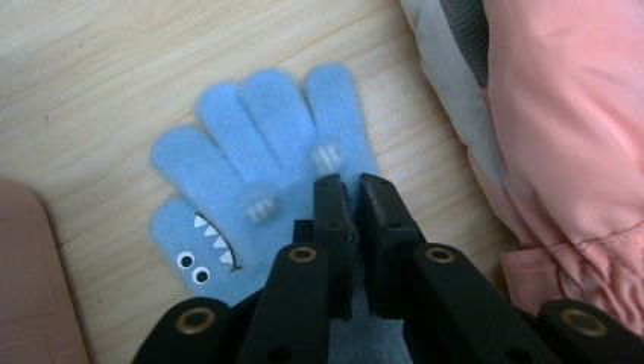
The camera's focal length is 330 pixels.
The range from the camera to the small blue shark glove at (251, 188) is 12 centimetres.
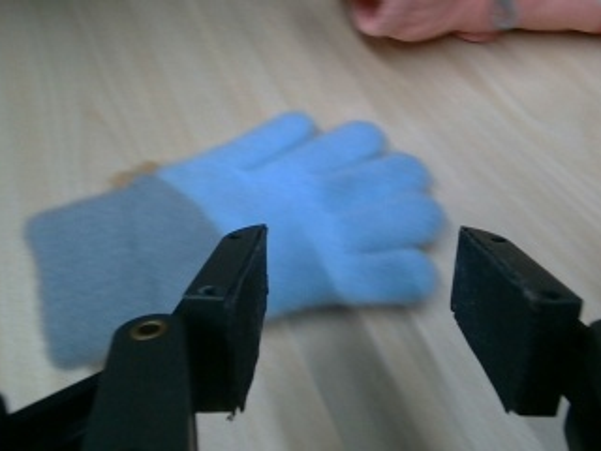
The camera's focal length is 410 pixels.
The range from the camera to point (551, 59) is 17 centimetres.
